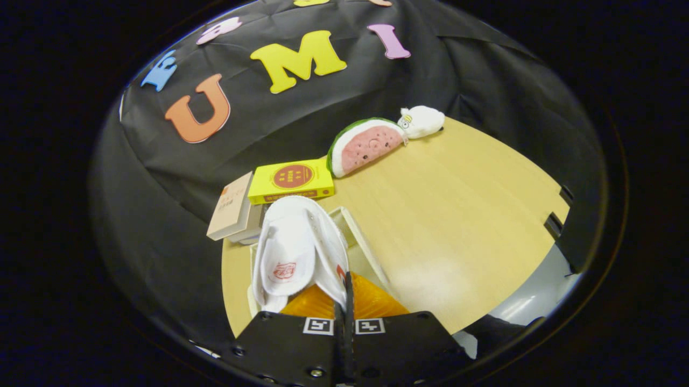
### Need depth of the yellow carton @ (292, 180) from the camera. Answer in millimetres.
About 513 mm from the camera.

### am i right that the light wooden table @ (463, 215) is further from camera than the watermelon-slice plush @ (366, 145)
no

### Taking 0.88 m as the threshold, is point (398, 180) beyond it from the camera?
no

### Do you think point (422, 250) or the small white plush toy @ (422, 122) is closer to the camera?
Looks like point (422, 250).

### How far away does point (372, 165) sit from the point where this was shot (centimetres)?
Around 59.5 cm.

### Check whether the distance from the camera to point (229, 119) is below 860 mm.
yes

